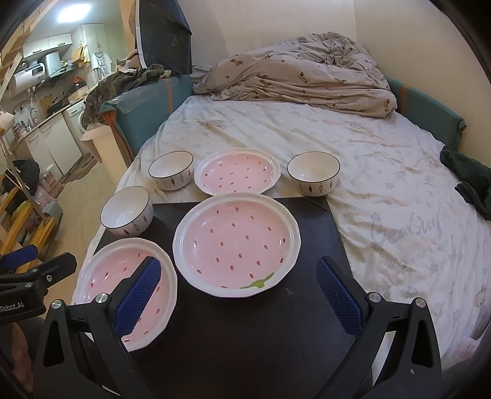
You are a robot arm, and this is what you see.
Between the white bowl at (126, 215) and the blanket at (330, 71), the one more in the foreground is the white bowl.
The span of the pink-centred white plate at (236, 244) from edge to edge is 19 cm.
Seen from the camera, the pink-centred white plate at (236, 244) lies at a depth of 30 cm.
